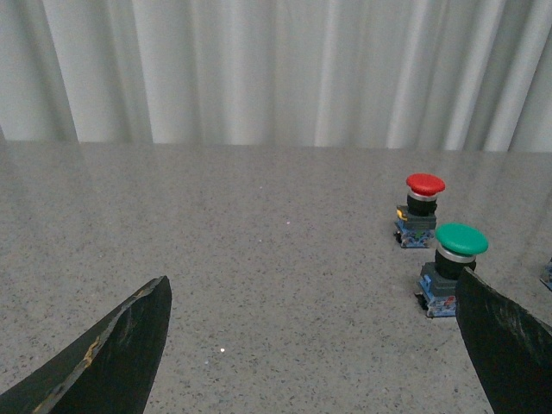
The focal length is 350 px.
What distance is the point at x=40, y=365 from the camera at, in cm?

24.5 cm

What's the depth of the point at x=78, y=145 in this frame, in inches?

26.5 in

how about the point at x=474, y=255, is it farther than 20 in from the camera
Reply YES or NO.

NO

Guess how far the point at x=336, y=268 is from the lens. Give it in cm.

34.6 cm

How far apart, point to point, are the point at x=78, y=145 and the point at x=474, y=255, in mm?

700 mm

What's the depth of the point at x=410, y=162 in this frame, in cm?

61.2 cm

